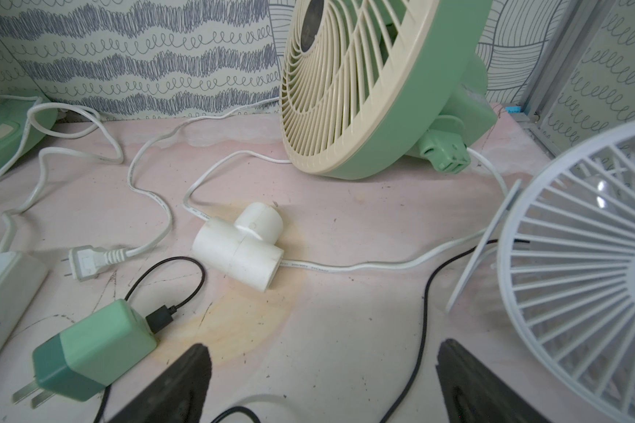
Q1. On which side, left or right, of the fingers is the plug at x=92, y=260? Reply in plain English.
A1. Relative to my fingers, the plug at x=92, y=260 is on my left.

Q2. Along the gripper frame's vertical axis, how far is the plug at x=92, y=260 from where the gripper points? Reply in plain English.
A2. In the gripper frame, the vertical correction needed to align with the plug at x=92, y=260 is 46 millimetres down.

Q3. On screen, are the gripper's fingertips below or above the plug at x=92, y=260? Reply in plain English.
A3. In the image, the gripper's fingertips are below the plug at x=92, y=260.

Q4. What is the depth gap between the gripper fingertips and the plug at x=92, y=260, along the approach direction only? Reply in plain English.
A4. In the pointing direction, the distance still to close between the jaws and the plug at x=92, y=260 is 120 millimetres.

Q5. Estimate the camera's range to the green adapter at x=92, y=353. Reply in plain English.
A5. The green adapter at x=92, y=353 lies at roughly 143 millimetres from the camera.

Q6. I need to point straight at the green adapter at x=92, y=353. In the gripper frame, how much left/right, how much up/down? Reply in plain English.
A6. The sideways and vertical offset from the gripper's axis to the green adapter at x=92, y=353 is 135 millimetres to the left and 43 millimetres down.

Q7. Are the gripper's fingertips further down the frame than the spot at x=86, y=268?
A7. Yes.

